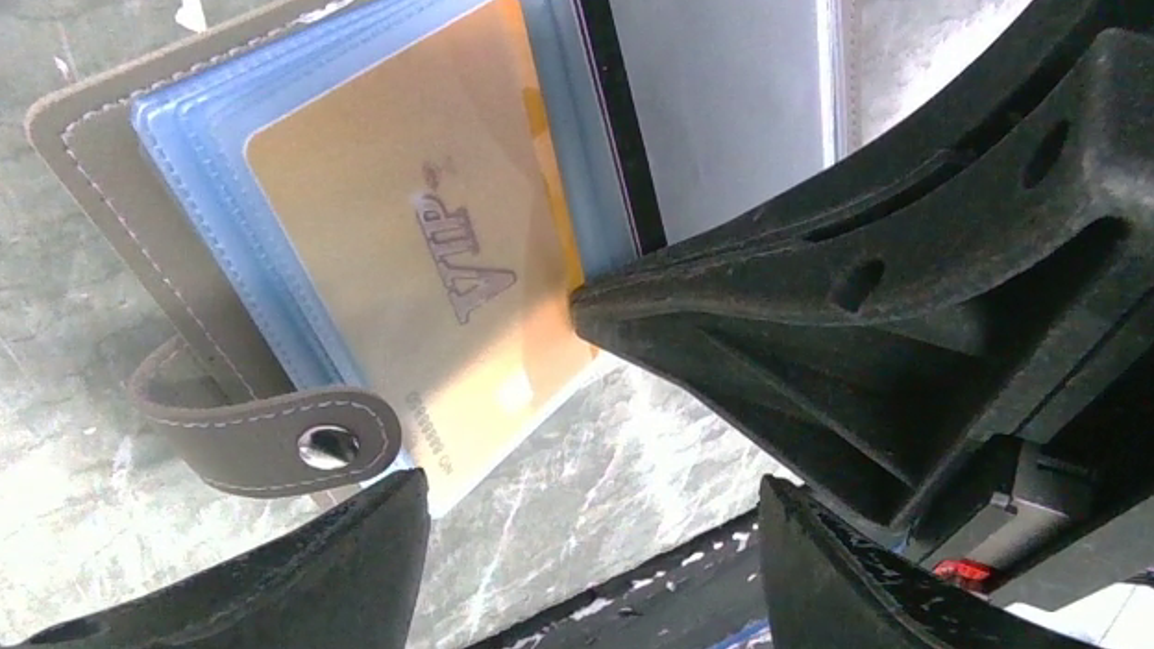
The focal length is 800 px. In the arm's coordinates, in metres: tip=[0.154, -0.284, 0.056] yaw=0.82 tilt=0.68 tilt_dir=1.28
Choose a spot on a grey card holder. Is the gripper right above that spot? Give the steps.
Grey card holder: at (91, 152)
Going straight down, the gripper lands at: (503, 404)
Error right in the picture ≈ -0.058 m
Error up in the picture ≈ 0.062 m
Picture right, in the arm's axes = (cos(yaw), sin(yaw)) = (cos(0.82), sin(0.82)) = (0.682, 0.731)
Picture up, in the arm's axes = (-sin(yaw), cos(yaw)) = (-0.731, 0.682)
Move = error right × picture right + error up × picture up = -0.058 × (0.682, 0.731) + 0.062 × (-0.731, 0.682) = (-0.085, 0.000) m
New position = tip + move = (0.154, -0.284) + (-0.085, 0.000) = (0.069, -0.284) m
Distance to move = √((-0.085)² + 0.000²) = 0.085 m
Lined up (within 0.02 m)? 0.085 ≥ 0.02, so no
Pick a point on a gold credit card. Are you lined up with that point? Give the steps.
Gold credit card: at (415, 296)
Going straight down, the gripper lands at: (503, 404)
Error right in the picture ≈ -0.017 m
Error up in the picture ≈ 0.032 m
Picture right, in the arm's axes = (cos(yaw), sin(yaw)) = (cos(0.82), sin(0.82)) = (0.682, 0.731)
Picture up, in the arm's axes = (-sin(yaw), cos(yaw)) = (-0.731, 0.682)
Move = error right × picture right + error up × picture up = -0.017 × (0.682, 0.731) + 0.032 × (-0.731, 0.682) = (-0.035, 0.009) m
New position = tip + move = (0.154, -0.284) + (-0.035, 0.009) = (0.119, -0.275) m
Distance to move = √((-0.035)² + 0.009²) = 0.036 m
Lined up (within 0.02 m)? 0.036 ≥ 0.02, so no
